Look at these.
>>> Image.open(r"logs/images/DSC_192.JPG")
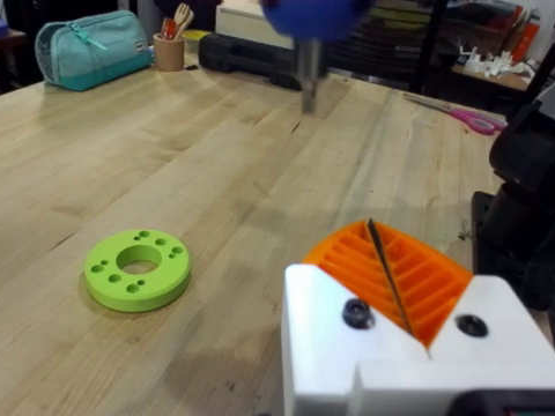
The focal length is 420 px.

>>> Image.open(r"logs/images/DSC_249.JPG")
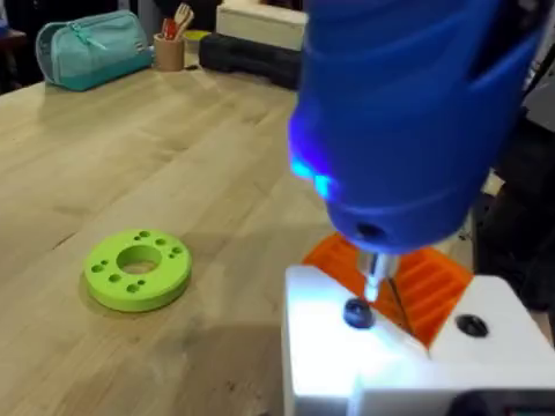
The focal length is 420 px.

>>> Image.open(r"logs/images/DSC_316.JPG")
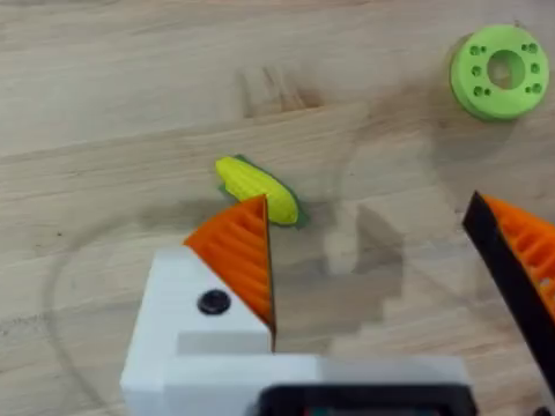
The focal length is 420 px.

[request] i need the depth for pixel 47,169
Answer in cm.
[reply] ~35.8 centimetres
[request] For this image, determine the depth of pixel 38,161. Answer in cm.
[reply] ~35.8 centimetres
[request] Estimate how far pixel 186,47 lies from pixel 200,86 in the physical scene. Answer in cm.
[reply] ~3.8 centimetres
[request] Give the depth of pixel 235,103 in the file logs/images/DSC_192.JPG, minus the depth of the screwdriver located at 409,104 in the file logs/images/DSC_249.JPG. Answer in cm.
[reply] 63.5 centimetres
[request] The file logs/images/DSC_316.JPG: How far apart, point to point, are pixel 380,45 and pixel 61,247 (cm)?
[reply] ~34.4 centimetres
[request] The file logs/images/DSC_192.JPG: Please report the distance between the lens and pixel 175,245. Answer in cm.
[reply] ~38.1 centimetres
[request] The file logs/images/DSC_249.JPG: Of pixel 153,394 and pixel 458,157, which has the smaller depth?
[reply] pixel 458,157
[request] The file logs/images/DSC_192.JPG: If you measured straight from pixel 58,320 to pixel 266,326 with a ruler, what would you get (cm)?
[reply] ~16.3 centimetres
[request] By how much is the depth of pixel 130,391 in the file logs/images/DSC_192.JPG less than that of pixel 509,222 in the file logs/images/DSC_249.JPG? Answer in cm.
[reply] 16.3 centimetres
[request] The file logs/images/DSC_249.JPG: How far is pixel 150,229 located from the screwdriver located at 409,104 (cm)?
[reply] ~37.0 centimetres
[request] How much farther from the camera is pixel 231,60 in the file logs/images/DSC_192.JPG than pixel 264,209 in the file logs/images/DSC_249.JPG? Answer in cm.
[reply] 35.1 centimetres
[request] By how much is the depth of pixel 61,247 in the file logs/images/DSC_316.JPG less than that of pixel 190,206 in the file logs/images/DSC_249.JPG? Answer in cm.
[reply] 12.0 centimetres
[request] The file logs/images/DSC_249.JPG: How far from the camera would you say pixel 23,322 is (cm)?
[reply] ~31.5 centimetres
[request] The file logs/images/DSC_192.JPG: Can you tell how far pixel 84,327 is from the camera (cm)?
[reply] ~32.0 centimetres
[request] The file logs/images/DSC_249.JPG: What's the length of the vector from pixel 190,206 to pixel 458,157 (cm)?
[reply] ~39.1 centimetres
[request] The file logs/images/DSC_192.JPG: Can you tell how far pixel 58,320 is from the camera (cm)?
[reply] ~32.1 centimetres
